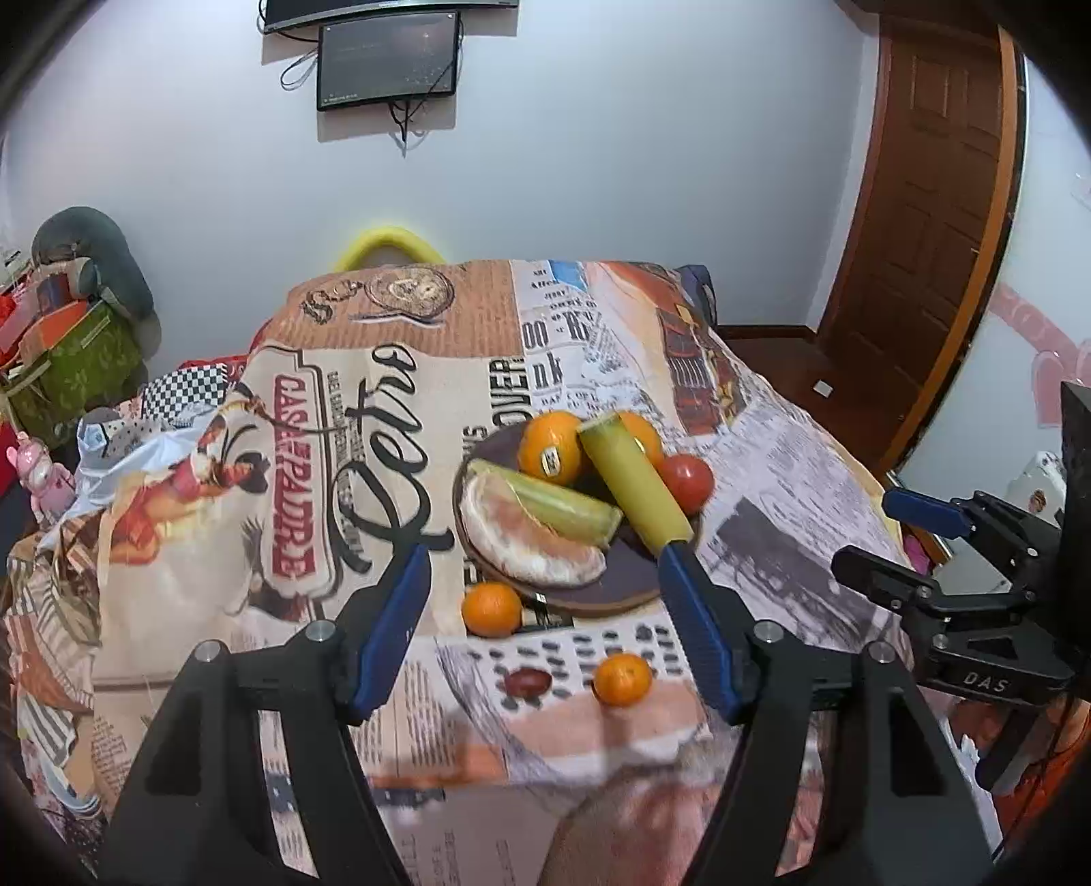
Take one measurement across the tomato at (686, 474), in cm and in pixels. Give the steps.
Actual span ~ 4.5 cm
Opposite edges: (673, 454), (705, 503)
Apparent span = sqrt((705 - 673)**2 + (503 - 454)**2) = 59 px
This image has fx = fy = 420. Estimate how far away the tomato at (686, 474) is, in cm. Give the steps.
Distance = focal length * actual span / apparent span = 420 * 4.5 / 59 = 32.0 cm
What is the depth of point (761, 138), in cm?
119.3
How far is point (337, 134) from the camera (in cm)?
85.6
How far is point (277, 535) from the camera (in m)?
0.26
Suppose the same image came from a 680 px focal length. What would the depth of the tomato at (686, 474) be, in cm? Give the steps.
Distance = focal length * actual span / apparent span = 680 * 4.5 / 59 = 51.9 cm
